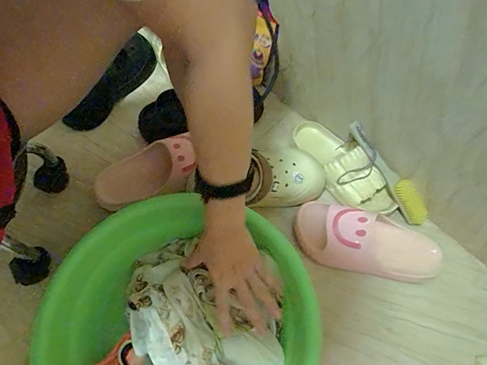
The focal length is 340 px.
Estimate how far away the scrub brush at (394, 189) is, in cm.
63.4
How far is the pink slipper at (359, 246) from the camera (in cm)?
60.7
